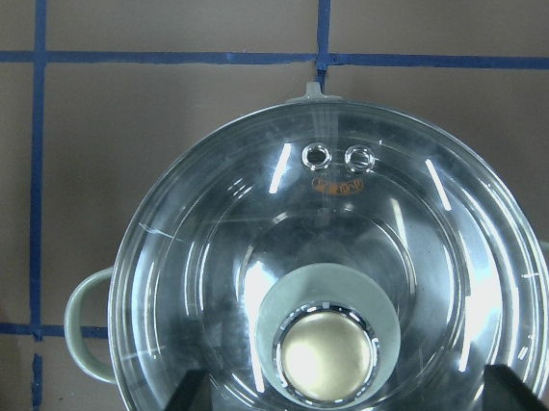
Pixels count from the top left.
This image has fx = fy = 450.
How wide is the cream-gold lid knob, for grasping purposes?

3.7 cm.

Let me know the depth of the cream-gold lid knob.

18.3 cm.

